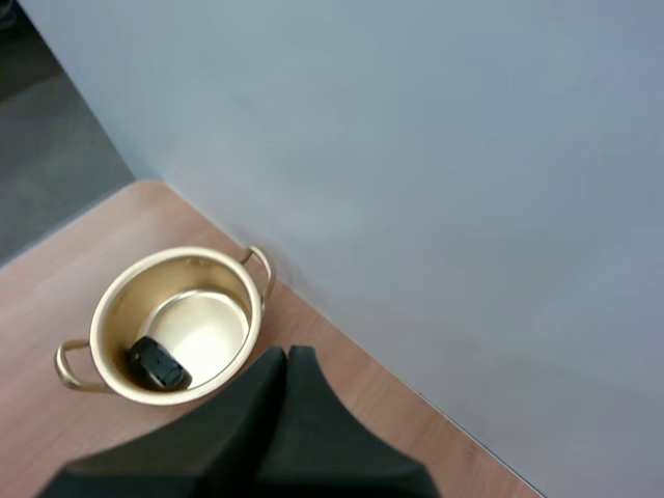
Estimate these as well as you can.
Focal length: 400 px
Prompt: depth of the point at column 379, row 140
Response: 8 inches

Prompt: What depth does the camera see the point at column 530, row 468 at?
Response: 14 inches

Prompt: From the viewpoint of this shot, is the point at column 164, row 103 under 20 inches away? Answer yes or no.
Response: yes

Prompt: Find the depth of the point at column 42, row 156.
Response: 67 inches

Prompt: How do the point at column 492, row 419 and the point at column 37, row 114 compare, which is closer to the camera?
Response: the point at column 492, row 419

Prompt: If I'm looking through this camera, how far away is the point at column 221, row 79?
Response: 10 inches

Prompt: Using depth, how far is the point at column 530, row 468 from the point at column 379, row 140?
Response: 13 inches

